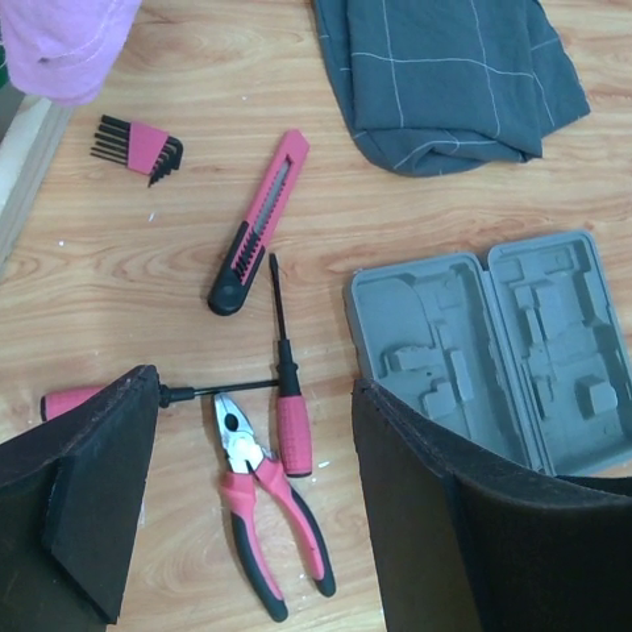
**Question:** Does the grey case seen at (506, 352) come before or after the image centre in a left-to-right scan?
**Answer:** after

**Question:** If this image were projected onto a see-through screen, is the grey cloth seen at (448, 86) on the right or left for viewers on the projector's side?
**Answer:** right

**Question:** Is the horizontal gap from the grey case seen at (506, 352) to the right edge bigger than half the image width?
**Answer:** no

